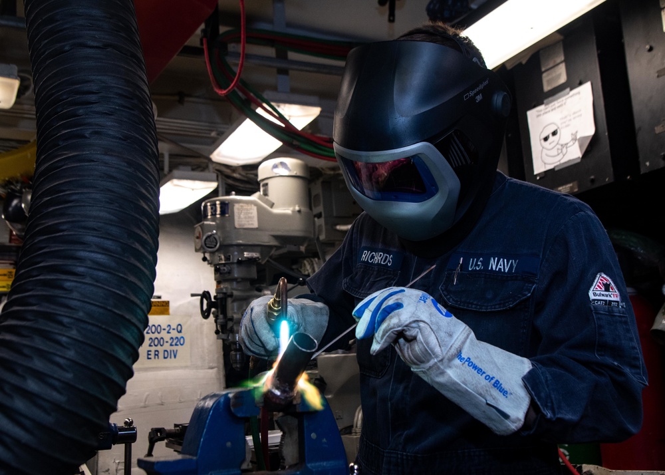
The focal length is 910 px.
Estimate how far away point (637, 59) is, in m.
2.27
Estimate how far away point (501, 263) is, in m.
1.56
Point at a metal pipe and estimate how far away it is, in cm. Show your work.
Location: (288, 371)
Edges: (270, 408), (307, 334)
Size in pixels = √((307 − 270)² + (408 − 334)²) = 83 px
True size ≈ 12.1 cm
Distance from the camera = focal length × true size ÷ size in pixels = 910 × 12.1 ÷ 83 = 132.7 cm
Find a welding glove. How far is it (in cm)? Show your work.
Location: (447, 355)
Edges: (366, 298), (526, 411)
Size in pixels = √((526 − 366)² + (411 − 298)²) = 196 px
True size ≈ 28.4 cm
Distance from the camera = focal length × true size ÷ size in pixels = 910 × 28.4 ÷ 196 = 131.9 cm
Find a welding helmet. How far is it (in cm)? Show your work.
Location: (418, 134)
Edges: (416, 42), (418, 239)
Size in pixels = √((418 − 416)² + (239 − 42)²) = 197 px
True size ≈ 34.0 cm
Distance from the camera = focal length × true size ÷ size in pixels = 910 × 34.0 ÷ 197 = 157.1 cm
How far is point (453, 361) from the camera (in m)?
1.31
